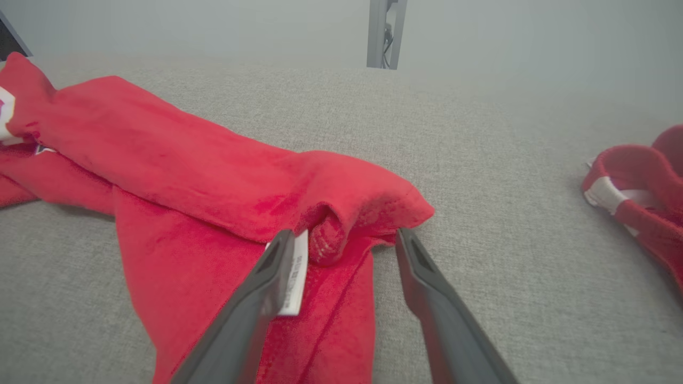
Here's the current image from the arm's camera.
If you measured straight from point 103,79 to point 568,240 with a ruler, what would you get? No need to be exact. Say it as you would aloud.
Three hundred sixty millimetres

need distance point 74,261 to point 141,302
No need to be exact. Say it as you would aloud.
Sixty-five millimetres

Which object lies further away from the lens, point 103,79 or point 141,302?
Point 103,79

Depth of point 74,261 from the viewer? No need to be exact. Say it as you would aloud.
One hundred thirty-eight millimetres

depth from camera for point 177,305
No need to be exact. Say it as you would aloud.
One hundred eleven millimetres

